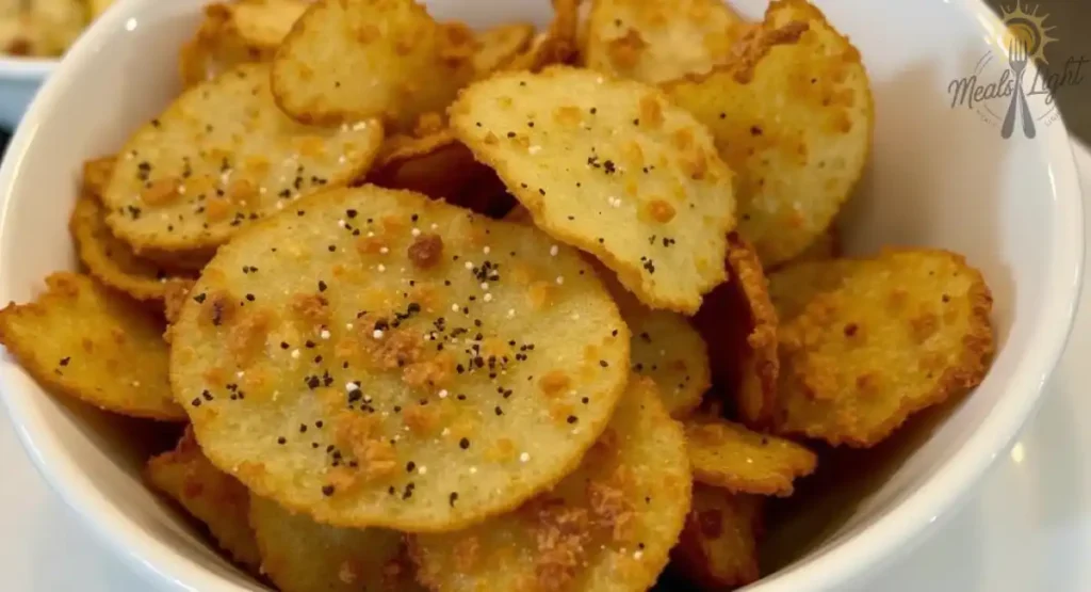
Prompt: what depth is the round chip at (397, 360) at
Response: About 19.4 centimetres

Prompt: i need the depth for the point at (996, 49)
Response: About 21.7 centimetres

Prompt: Please report the distance between the lens and the point at (534, 293).
Response: About 19.8 centimetres

Prompt: The point at (444, 451) — depth?
Response: About 18.9 centimetres

Prompt: distance camera the point at (637, 397)
Response: About 19.7 centimetres

